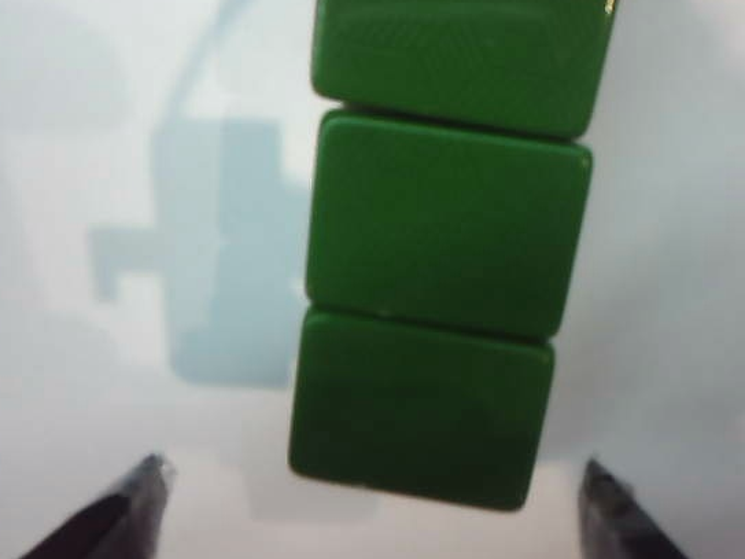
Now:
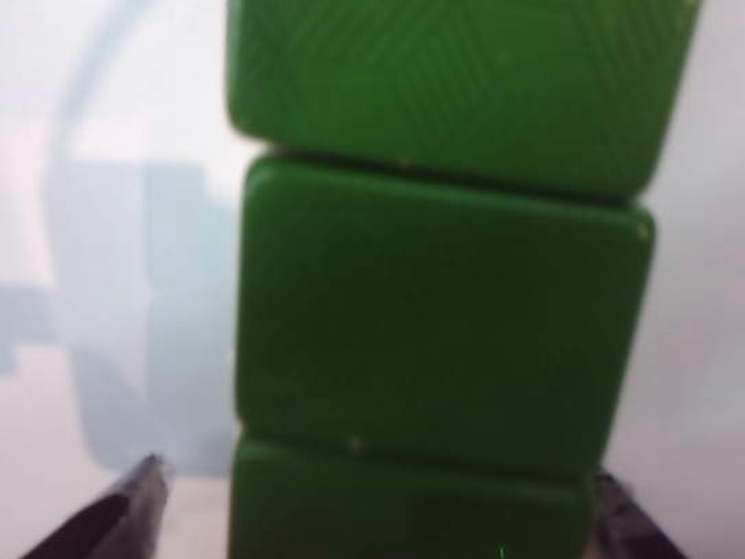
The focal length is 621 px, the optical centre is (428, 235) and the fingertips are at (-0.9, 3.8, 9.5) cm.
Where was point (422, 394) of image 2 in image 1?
[434, 275]
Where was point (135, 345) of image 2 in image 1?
[208, 283]
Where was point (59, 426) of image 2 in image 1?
[149, 346]
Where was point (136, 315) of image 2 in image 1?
[209, 259]
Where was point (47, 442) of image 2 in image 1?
[138, 361]
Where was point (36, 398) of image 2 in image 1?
[132, 322]
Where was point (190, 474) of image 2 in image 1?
[250, 387]
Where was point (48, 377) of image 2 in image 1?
[144, 304]
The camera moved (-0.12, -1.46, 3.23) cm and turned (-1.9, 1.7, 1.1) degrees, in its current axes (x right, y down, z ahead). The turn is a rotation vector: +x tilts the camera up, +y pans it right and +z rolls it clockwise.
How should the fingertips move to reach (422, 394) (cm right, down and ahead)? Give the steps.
In image 1: (434, 275)
Lens distortion: small
Corrected for the turn = (434, 275) rotated by (1.9, -1.7, -1.1) degrees = (416, 254)
Shift in y = 254 − 394 = -140 px
Pixels from centre = 254 − 235 = 19 px
Depth = (focal length × move down − pixels from centre × move ahead) ÷ shift = (621 × (-1.46) − 19 × 3.23) ÷ (-140) = (-906.66 − 61.37) ÷ (-140) = -968.03 ÷ (-140) = 6.9 cm
Right of the camera = (x − centre x) × depth ÷ focal length = (422 − 428) × 6.9 ÷ 621 = -0.1 cm
Down from the camera = (y − centre y) × depth ÷ focal length = (394 − 235) × 6.9 ÷ 621 = 1.8 cm
Offset = (right, down, depth) − fingertips = (-0.1, 1.8, 6.9) − (-0.9, 3.8, 9.5) = (0.8, -2.0, -2.6) cm
If I closed now, would that point be between the fingertips? no
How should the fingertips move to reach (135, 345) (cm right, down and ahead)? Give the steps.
In image 1: (208, 283)
Lens distortion: small
Corrected for the turn = (208, 283) rotated by (1.9, -1.7, -1.1) degrees = (188, 267)
Shift in y = 267 − 345 = -78 px
Pixels from centre = 267 − 235 = 32 px
Depth = (focal length × move down − pixels from centre × move ahead) ÷ shift = (621 × (-1.46) − 32 × 3.23) ÷ (-78) = (-906.66 − 103.36) ÷ (-78) = -1010.02 ÷ (-78) = 12.9 cm
Right of the camera = (x − centre x) × depth ÷ focal length = (135 − 428) × 12.9 ÷ 621 = -6.1 cm
Down from the camera = (y − centre y) × depth ÷ focal length = (345 − 235) × 12.9 ÷ 621 = 2.3 cm
Offset = (right, down, depth) − fingertips = (-6.1, 2.3, 12.9) − (-0.9, 3.8, 9.5) = (-5.2, -1.5, 3.4) cm
If I closed now, would that point be between the fingertips? no
